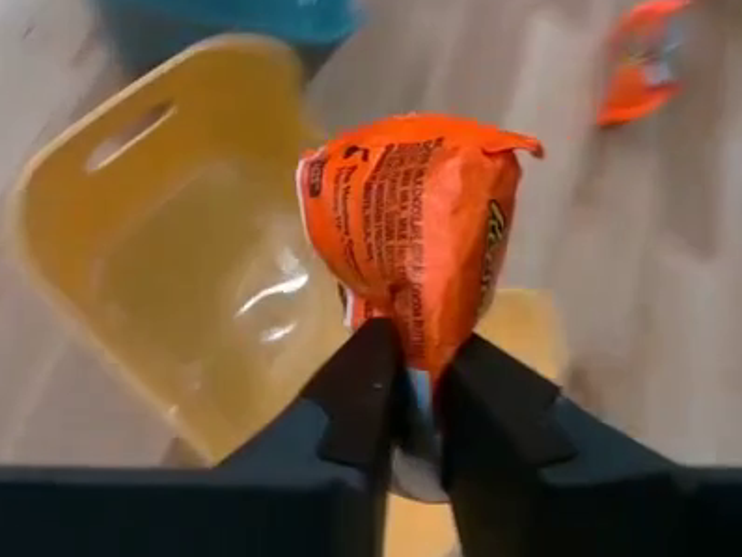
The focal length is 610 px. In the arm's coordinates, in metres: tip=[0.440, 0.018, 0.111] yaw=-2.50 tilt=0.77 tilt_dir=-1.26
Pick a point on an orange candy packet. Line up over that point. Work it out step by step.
Orange candy packet: at (412, 235)
Spot straight below the gripper: (417, 346)
Gap right in the picture ≈ -0.010 m
Gap up in the picture ≈ 0.011 m
Picture right, in the arm's axes = (cos(yaw), sin(yaw)) = (cos(-2.50), sin(-2.50)) = (-0.801, -0.598)
Picture up, in the arm's axes = (-sin(yaw), cos(yaw)) = (0.598, -0.801)
Move = gap right × picture right + gap up × picture up = -0.010 × (-0.801, -0.598) + 0.011 × (0.598, -0.801) = (0.015, -0.003) m
New position = tip + move = (0.440, 0.018) + (0.015, -0.003) = (0.455, 0.015) m
Length of the move = √(0.015² + (-0.003)²) = 0.015 m
Lined up before moving (within 0.02 m)? 0.015 < 0.02, so yes
